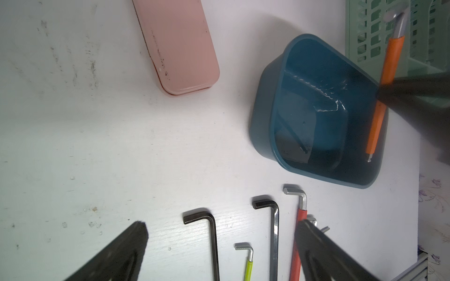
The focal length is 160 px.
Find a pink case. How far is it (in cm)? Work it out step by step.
Location: (172, 20)
Edges: (148, 50), (209, 32)
Apparent size = sqrt((209 - 148)^2 + (50 - 32)^2) = 64 px
Physical size ≈ 7.1 cm
Depth = focal length * physical size / apparent size = 160 * 7.1 / 64 = 17.8 cm
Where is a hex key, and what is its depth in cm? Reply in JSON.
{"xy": [202, 215], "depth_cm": 20.9}
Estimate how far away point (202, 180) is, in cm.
21.5
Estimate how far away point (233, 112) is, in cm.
23.0
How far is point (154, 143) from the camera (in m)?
0.191
